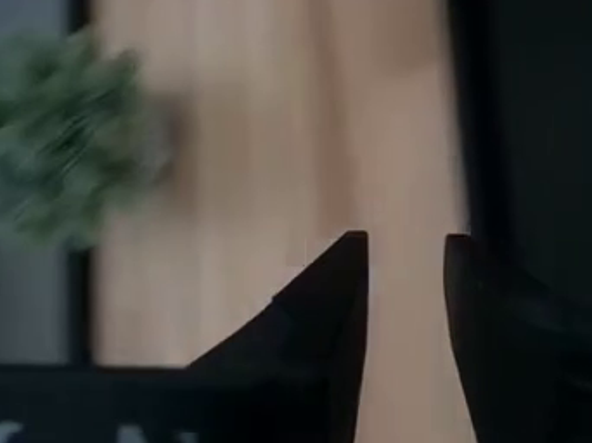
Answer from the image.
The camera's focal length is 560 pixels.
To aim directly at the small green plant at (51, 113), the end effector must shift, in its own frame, down.
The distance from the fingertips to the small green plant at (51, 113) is 12.3 in.
